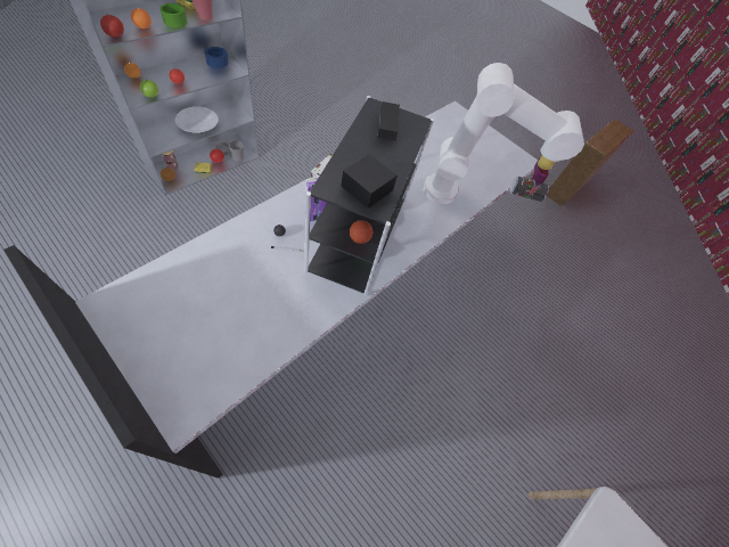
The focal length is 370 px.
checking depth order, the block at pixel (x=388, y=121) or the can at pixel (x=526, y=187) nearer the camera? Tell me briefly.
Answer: Going with the block.
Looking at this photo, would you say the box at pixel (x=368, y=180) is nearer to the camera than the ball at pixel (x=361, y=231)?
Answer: Yep
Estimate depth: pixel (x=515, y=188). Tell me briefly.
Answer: 138 centimeters, roughly.
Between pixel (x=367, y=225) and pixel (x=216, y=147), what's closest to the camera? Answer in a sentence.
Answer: The nearer one is pixel (x=367, y=225).
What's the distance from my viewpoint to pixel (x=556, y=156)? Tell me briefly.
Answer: Looks like 121 centimeters.
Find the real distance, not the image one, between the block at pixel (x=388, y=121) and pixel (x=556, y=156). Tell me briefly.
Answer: About 57 centimeters apart.
